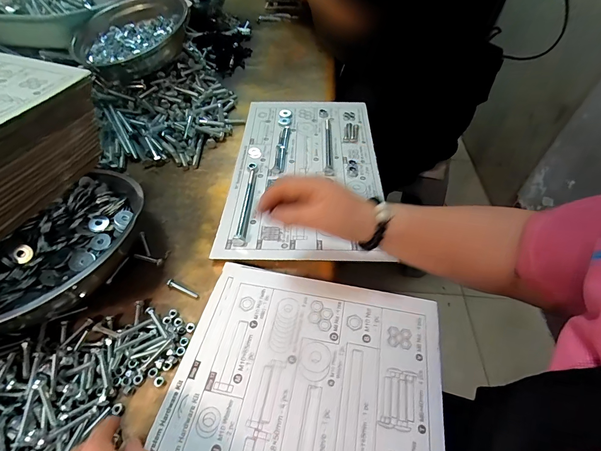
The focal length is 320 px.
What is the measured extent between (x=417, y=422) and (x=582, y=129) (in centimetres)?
124.5

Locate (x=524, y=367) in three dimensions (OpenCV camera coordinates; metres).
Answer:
(0.720, 0.456, 1.034)

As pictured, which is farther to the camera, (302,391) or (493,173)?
(493,173)

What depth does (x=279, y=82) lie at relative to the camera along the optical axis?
74.1cm

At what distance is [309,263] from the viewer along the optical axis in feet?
1.35

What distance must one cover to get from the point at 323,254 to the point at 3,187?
0.35m

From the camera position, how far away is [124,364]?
1.084 ft

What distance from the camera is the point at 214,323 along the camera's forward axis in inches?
14.23

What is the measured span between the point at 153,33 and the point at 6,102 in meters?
0.40

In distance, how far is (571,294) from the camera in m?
0.27

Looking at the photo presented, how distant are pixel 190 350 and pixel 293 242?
0.18 m

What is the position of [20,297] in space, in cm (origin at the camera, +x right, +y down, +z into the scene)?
(-30.8, 7.9, 35.4)

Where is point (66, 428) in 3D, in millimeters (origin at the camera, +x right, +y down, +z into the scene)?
(-208, 180, 286)

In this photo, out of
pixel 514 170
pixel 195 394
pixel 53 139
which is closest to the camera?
pixel 195 394

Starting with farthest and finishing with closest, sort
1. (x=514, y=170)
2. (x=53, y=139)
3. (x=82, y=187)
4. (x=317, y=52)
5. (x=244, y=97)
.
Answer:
(x=514, y=170)
(x=317, y=52)
(x=244, y=97)
(x=82, y=187)
(x=53, y=139)

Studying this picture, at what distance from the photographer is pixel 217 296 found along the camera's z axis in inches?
15.10

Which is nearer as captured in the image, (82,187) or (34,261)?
(34,261)

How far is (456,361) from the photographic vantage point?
43.29 inches

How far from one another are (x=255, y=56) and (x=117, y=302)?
694 mm

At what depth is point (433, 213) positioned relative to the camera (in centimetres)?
34.5

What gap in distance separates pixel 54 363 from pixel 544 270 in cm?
46.5

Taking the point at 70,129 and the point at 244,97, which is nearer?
the point at 70,129

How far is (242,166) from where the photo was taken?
1.784 feet
